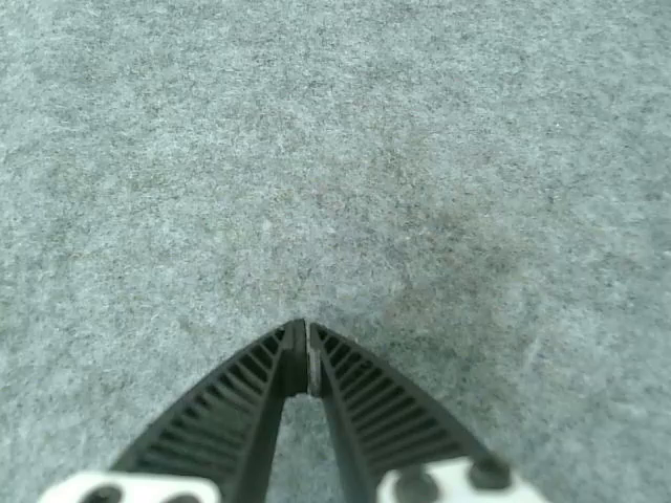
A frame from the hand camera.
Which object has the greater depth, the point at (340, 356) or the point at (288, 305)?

The point at (288, 305)

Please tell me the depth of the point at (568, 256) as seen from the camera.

0.181 metres

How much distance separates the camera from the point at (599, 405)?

0.158 metres

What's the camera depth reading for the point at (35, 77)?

0.213 metres

